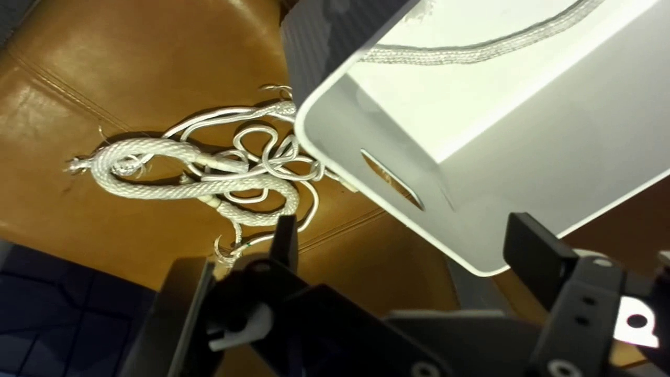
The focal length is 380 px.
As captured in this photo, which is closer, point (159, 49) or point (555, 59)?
point (159, 49)

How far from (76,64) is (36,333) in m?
2.159

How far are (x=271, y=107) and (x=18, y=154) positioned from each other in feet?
0.883

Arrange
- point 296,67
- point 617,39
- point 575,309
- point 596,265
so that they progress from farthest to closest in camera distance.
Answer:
point 617,39 → point 296,67 → point 596,265 → point 575,309

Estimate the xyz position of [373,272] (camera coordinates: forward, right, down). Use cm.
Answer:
(50.4, 5.1, 11.0)

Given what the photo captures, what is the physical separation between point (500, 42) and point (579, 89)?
0.116 meters

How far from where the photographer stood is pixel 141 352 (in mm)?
80

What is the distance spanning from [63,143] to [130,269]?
0.218 m

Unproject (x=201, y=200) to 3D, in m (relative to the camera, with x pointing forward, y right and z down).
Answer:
(0.494, -0.171, 0.016)

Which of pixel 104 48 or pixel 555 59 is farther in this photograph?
pixel 555 59

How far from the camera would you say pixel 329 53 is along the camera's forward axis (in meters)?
0.235

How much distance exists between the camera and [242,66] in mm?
376

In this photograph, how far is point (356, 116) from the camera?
0.376 meters

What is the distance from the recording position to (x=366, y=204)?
0.525 meters

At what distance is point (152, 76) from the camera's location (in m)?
0.372

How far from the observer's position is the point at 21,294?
169.5cm

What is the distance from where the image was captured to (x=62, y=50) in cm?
34.4

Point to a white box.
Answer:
(549, 130)
